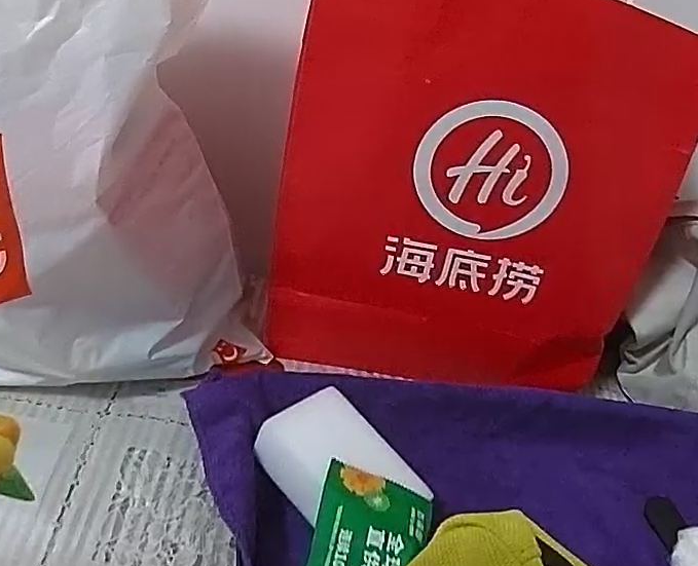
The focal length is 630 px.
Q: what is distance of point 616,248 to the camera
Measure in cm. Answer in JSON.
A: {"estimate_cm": 36.4}
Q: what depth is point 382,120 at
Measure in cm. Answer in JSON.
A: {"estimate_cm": 34.0}
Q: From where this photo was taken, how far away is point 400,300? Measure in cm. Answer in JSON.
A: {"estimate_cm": 39.4}
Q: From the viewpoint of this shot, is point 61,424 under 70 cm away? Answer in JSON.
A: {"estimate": true}
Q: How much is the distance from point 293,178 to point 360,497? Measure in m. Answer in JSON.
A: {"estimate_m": 0.184}
